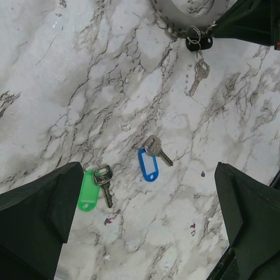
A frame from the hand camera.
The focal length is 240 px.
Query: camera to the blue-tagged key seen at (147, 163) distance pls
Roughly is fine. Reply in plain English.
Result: In this image, the depth of the blue-tagged key seen at (147, 163) is roughly 302 mm.
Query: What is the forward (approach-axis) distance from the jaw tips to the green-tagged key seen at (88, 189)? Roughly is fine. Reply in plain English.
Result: Along the tool axis, the green-tagged key seen at (88, 189) sits beyond the tool tip by 45 mm.
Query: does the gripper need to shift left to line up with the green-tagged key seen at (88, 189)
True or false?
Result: true
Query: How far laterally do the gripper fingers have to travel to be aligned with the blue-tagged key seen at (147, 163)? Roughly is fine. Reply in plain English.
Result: I need to move sideways to line up with the blue-tagged key seen at (147, 163), and the move is 8 mm left.
